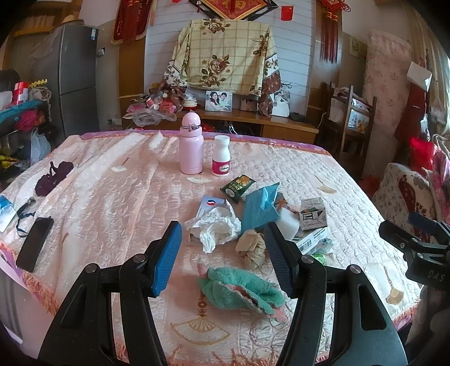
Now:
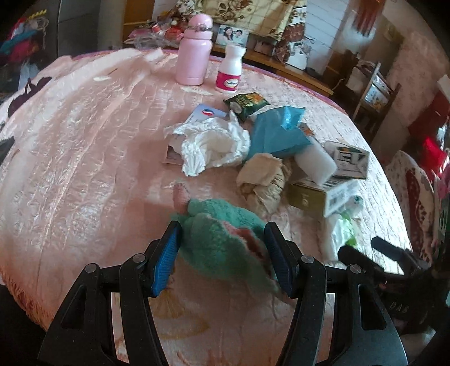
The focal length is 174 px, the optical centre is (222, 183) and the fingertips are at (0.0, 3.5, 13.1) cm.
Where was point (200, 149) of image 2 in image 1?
[211, 236]
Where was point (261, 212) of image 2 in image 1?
[253, 265]
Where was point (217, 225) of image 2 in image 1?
[225, 287]
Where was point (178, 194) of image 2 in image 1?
[201, 269]
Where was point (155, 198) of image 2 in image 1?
[188, 268]
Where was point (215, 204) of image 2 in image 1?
[222, 274]
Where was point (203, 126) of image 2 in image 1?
[210, 218]
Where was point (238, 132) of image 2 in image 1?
[231, 221]
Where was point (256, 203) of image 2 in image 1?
[249, 261]
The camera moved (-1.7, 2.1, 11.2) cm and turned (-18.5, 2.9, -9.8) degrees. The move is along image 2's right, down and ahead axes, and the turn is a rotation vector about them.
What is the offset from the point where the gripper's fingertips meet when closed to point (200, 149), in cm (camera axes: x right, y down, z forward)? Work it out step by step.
In image 1: (211, 236)
Lens distortion: too large to triangulate
Estimated depth: about 15.4 cm
Right of the camera = (x - centre x) * depth / focal length = (200 - 222) * 15.4 / 174 = -1.9 cm
Down from the camera = (y - centre y) * depth / focal length = (149 - 183) * 15.4 / 174 = -3.0 cm
Offset = (right, down, depth) - fingertips = (-1.9, -3.0, 15.4) - (0.0, 3.5, 13.1) = (-1.9, -6.5, 2.3) cm
Between the fingers? no
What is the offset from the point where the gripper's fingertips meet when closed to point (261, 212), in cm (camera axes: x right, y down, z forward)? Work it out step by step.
In image 1: (253, 265)
Lens distortion: small
With the camera's turn undone = (253, 265) rotated by (18.5, -2.9, 9.8) degrees = (233, 206)
Parallax in x = 233 - 261 = -28 px
Pixels from centre = 233 - 222 = 11 px
Depth = (focal length * move right - pixels from centre * move ahead) / parallax = (174 * (-1.7) - 11 * 11.2) / (-28) = (-295.8 - 123.2) / (-28) = -419 / (-28) = 15.0 cm
Right of the camera = (x - centre x) * depth / focal length = (261 - 222) * 15.0 / 174 = 3.4 cm
Down from the camera = (y - centre y) * depth / focal length = (212 - 183) * 15.0 / 174 = 2.5 cm
Offset = (right, down, depth) - fingertips = (3.4, 2.5, 15.0) - (0.0, 3.5, 13.1) = (3.4, -1.0, 1.9) cm
Between the fingers? no
